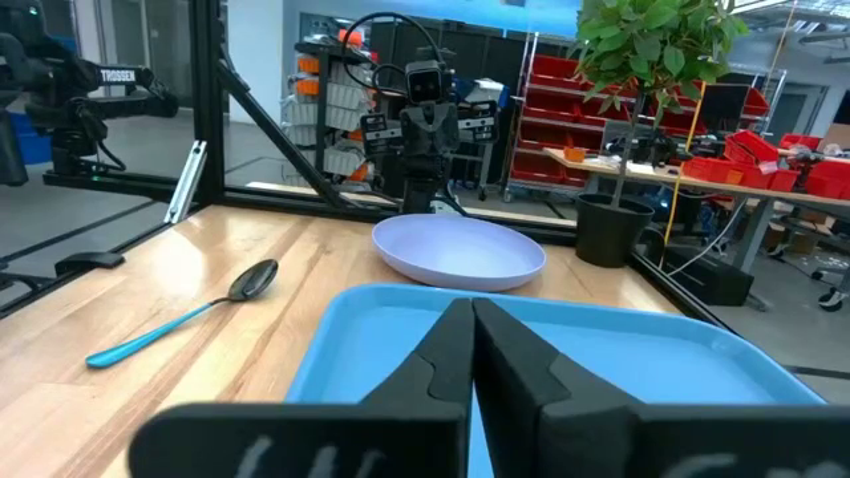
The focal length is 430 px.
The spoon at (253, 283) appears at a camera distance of 442 millimetres.
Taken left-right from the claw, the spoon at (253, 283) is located 190 millimetres to the left.
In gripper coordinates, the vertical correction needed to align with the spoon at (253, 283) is 140 millimetres down.
